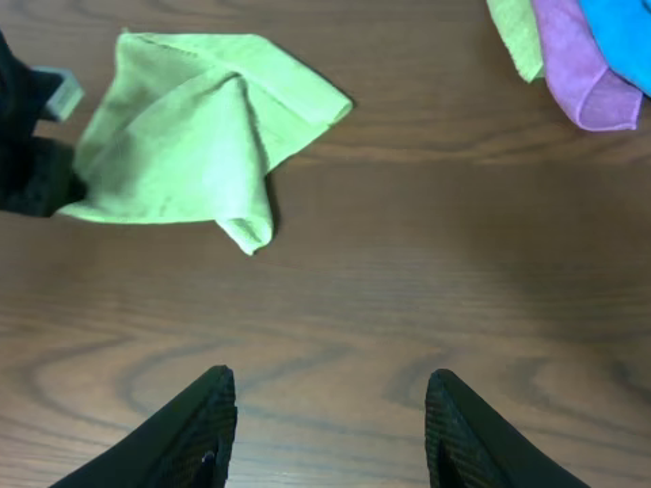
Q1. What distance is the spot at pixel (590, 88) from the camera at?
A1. About 0.414 m

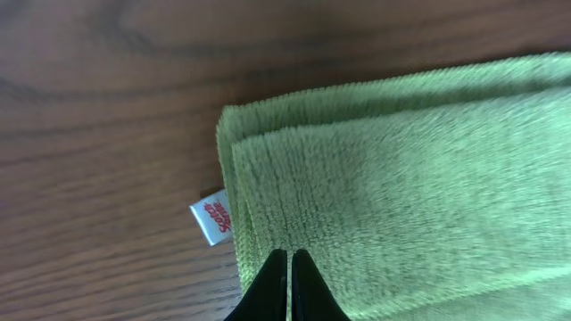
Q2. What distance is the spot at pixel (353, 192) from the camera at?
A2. About 0.140 m

